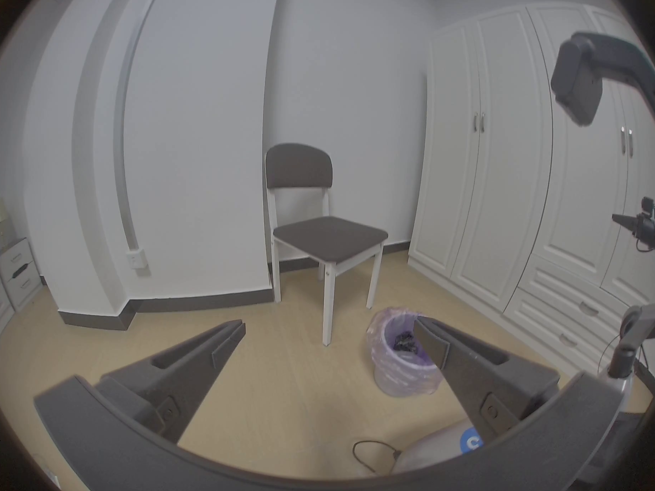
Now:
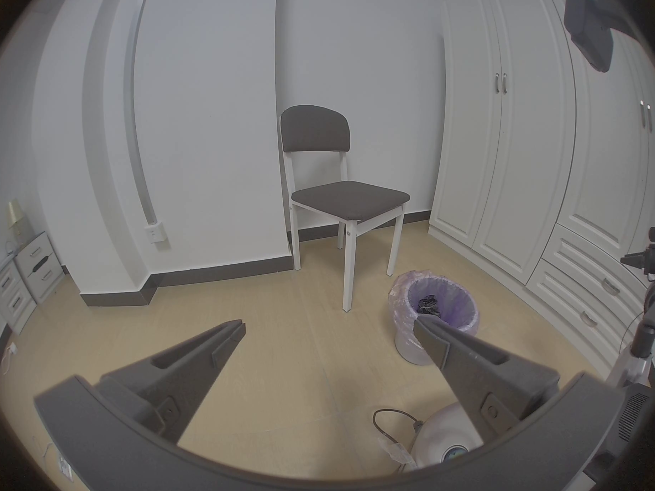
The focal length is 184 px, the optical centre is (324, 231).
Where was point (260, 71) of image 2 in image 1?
[250, 107]
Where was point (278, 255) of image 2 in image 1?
[259, 288]
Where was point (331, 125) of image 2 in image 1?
[315, 163]
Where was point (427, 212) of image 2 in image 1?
[406, 244]
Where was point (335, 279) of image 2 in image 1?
[315, 313]
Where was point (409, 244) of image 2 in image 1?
[389, 276]
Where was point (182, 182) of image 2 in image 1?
[166, 210]
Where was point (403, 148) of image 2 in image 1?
[383, 182]
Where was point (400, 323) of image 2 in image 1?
[377, 360]
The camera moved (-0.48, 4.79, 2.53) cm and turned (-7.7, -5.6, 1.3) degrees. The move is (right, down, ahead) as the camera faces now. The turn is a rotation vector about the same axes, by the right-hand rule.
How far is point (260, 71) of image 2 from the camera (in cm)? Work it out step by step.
Same point in image 1: (250, 107)
Lens distortion: too large to triangulate
Depth ≈ 55.5 cm
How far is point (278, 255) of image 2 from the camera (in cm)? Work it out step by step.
Same point in image 1: (259, 288)
Lens distortion: small
With the camera's turn undone = (259, 288) rotated by (7.7, 5.6, -1.3) degrees = (281, 262)
Disparity in y = 262 - 255 = 7 px, too small to triangulate
Depth ≈ 92.7 cm
